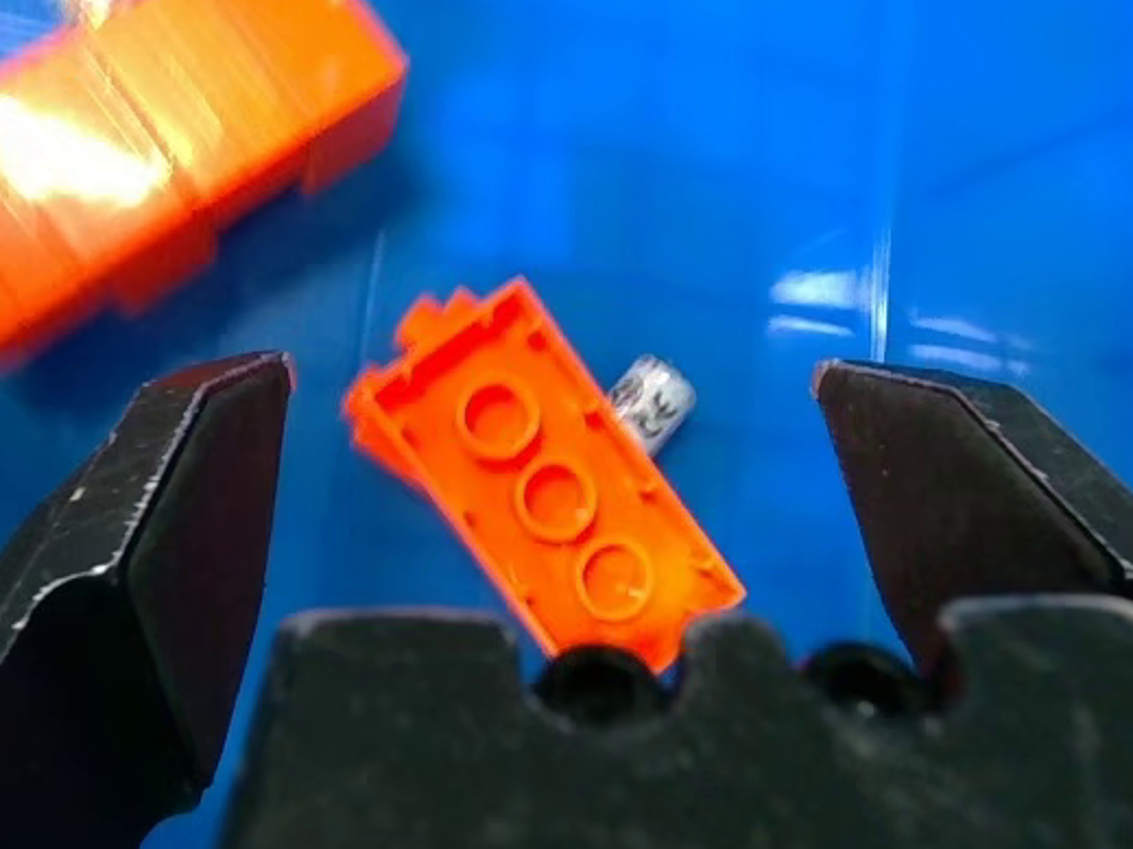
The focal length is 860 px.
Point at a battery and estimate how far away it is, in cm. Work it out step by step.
Position in the image: (653, 400)
Opposite edges: (624, 373), (678, 427)
Span in the image = sqrt((678 - 624)^2 + (427 - 373)^2) = 76 px
Actual span ≈ 1.3 cm
Distance = focal length * actual span / span in the image = 860 * 1.3 / 76 = 14.7 cm
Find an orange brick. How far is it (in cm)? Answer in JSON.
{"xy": [546, 503], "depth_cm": 12.5}
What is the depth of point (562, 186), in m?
0.156
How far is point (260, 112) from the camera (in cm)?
12.0
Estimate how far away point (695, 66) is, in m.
0.165
